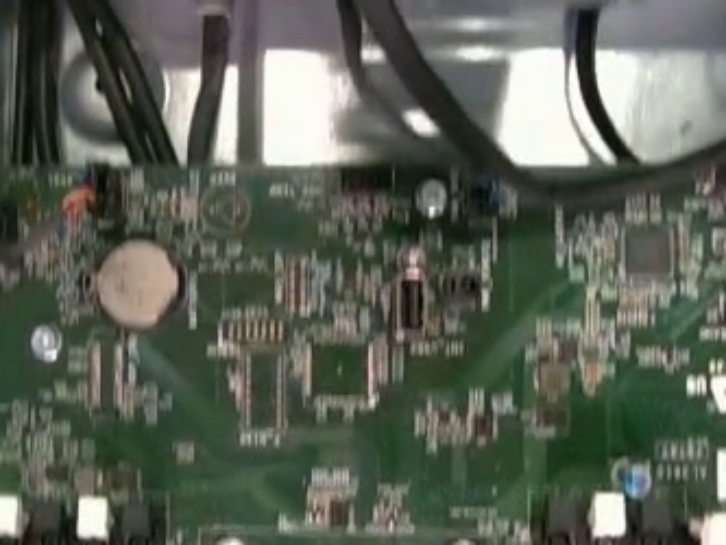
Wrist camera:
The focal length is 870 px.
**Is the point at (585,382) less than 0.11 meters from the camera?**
No.

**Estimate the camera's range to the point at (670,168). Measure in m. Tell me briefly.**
Seen from the camera, the point at (670,168) lies at a depth of 0.208 meters.

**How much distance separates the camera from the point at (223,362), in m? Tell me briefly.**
The point at (223,362) appears at a camera distance of 0.208 meters.

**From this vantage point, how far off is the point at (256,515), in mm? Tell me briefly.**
The distance between the lens and the point at (256,515) is 204 millimeters.

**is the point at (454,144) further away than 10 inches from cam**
No.

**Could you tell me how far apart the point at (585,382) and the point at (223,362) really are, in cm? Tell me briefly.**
The distance from the point at (585,382) to the point at (223,362) is 8.7 centimeters.

